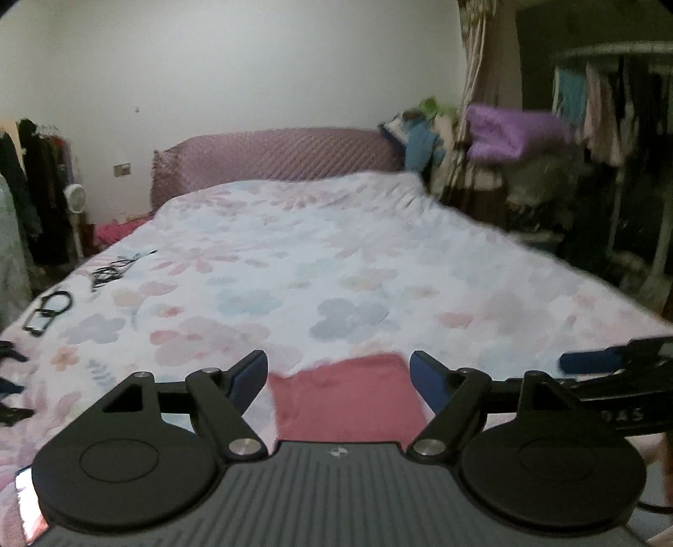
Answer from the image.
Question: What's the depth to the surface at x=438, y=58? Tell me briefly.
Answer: The camera is 6.6 feet from the surface at x=438, y=58.

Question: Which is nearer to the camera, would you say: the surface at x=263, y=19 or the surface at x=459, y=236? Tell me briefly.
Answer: Should be the surface at x=459, y=236.

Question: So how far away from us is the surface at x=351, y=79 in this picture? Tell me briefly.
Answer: Depth: 6.8 feet.

